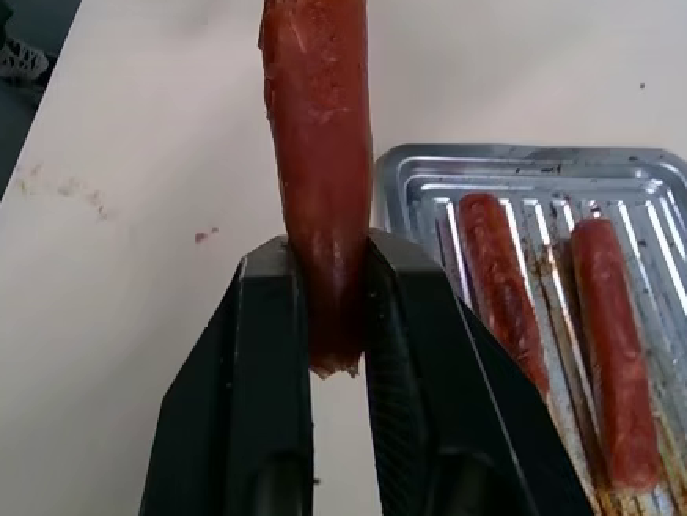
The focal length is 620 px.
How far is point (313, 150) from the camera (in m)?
0.09
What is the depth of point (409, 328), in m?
0.07
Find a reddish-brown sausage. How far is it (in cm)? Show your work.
Location: (321, 92)
Opposite edges: (265, 100), (368, 100)
Apparent size = 368 − 265 = 103 px
Real size ≈ 1.6 cm
Distance from the camera = focal length × real size / apparent size = 620 × 1.6 / 103 = 9.6 cm
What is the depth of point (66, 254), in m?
0.22
